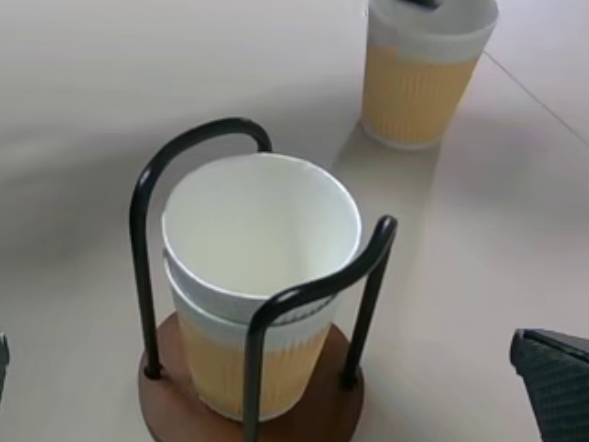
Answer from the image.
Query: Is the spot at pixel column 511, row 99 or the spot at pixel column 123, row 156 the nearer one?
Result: In this photo, of the spot at pixel column 511, row 99 and the spot at pixel column 123, row 156, the one closer to the camera is the spot at pixel column 123, row 156.
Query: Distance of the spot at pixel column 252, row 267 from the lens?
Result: The estimated depth of the spot at pixel column 252, row 267 from the camera is 26.3 centimetres.
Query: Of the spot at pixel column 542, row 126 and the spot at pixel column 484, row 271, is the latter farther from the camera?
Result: No.
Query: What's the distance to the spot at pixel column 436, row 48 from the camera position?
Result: In camera coordinates, the spot at pixel column 436, row 48 has a depth of 40.5 centimetres.
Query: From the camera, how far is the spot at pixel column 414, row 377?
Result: The distance between the lens and the spot at pixel column 414, row 377 is 34.7 centimetres.
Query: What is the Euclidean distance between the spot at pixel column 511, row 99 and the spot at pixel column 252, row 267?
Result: Measured in 3D, the distance from the spot at pixel column 511, row 99 to the spot at pixel column 252, row 267 is 31.1 centimetres.
